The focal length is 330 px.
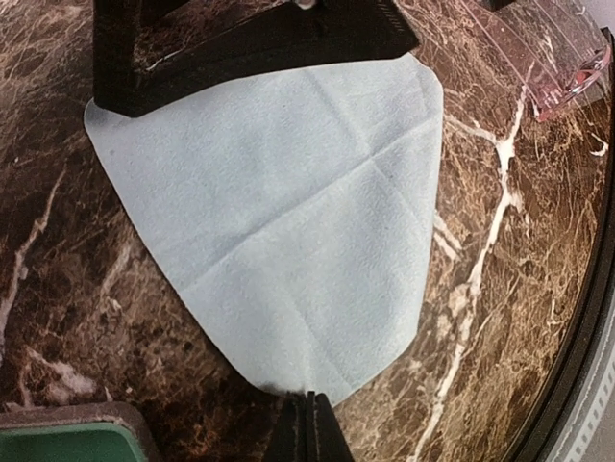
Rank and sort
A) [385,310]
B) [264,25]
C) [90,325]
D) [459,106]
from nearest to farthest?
[264,25] → [90,325] → [385,310] → [459,106]

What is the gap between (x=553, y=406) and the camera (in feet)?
0.47

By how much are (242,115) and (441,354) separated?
120 mm

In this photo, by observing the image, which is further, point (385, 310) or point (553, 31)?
point (553, 31)

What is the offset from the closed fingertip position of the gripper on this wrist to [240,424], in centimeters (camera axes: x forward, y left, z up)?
(0.5, 2.2, -1.1)

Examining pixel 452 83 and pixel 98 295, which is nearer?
pixel 98 295

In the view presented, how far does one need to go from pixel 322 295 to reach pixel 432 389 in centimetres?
6.7

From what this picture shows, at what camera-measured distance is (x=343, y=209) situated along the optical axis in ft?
0.37

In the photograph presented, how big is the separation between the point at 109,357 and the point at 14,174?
0.233ft

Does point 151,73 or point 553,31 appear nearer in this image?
point 151,73

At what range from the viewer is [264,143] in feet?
0.35

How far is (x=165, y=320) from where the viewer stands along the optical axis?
0.312 ft

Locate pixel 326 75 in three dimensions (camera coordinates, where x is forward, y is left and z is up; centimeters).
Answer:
(11.8, -1.0, 6.0)

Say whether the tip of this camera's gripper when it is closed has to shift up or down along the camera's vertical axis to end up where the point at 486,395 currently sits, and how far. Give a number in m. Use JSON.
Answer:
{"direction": "down", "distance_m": 0.024}

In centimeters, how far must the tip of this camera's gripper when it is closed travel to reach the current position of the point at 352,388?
2.3

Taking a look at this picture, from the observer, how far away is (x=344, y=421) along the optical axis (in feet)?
0.35

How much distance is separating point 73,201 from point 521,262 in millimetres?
195

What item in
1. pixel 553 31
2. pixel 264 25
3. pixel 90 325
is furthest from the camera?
pixel 553 31

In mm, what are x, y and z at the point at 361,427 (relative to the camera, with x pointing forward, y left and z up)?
(109, -24, -74)

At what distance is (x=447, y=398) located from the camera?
0.397ft

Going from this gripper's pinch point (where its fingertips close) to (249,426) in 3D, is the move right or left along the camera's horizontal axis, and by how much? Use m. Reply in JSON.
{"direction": "left", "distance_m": 0.019}

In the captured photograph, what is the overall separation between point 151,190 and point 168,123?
0.02m

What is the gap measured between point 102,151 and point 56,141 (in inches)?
0.77

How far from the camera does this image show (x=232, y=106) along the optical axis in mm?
105

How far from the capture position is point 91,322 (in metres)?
0.09

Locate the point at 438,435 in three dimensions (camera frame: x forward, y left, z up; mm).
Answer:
(118, -62, -90)

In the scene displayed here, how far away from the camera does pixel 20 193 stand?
0.08 meters
